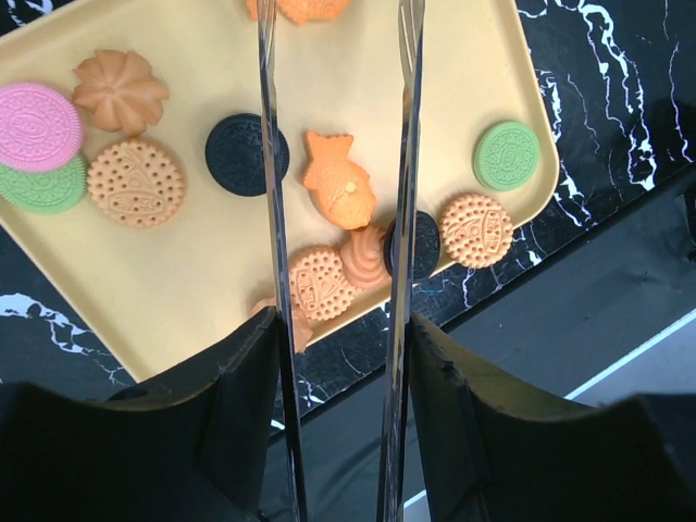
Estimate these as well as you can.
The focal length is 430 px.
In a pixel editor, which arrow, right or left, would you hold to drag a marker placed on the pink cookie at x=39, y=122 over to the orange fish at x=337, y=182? right
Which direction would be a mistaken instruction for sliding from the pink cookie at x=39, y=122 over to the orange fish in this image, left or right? left
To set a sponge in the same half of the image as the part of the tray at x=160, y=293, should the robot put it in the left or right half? left
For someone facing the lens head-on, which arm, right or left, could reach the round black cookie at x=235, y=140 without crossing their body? right
